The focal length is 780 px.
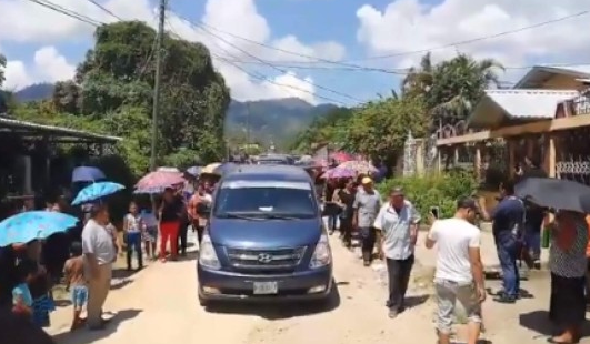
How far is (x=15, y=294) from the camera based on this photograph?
788 cm

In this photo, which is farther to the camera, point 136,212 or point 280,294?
point 136,212

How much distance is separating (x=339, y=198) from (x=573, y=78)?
8.78 m

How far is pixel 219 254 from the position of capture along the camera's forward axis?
34.3 feet

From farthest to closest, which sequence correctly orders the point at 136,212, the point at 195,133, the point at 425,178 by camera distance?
the point at 195,133 > the point at 425,178 > the point at 136,212

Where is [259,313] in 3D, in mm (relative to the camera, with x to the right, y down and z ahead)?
(-477, 1900, 10446)

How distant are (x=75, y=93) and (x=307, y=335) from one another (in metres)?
33.1

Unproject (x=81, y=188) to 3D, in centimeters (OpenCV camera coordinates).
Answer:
(-497, 38, 1825)

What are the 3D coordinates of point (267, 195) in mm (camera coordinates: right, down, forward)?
(-420, 362, 11807)

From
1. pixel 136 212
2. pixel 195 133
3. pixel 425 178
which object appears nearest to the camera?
pixel 136 212

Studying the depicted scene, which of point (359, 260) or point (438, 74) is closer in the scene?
point (359, 260)

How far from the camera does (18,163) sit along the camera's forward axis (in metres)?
18.9

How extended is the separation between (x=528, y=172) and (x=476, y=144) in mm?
12124

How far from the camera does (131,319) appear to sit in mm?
10083

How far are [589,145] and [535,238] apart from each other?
4.39 m

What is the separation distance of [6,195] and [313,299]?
28.4 feet

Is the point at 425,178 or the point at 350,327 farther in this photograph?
the point at 425,178

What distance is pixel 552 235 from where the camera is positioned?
8490mm

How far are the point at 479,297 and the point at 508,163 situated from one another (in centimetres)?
1325

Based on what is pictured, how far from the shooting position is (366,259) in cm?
1438

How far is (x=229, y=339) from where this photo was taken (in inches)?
360

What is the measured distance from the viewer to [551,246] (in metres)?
8.50

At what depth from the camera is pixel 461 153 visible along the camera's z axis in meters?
26.0
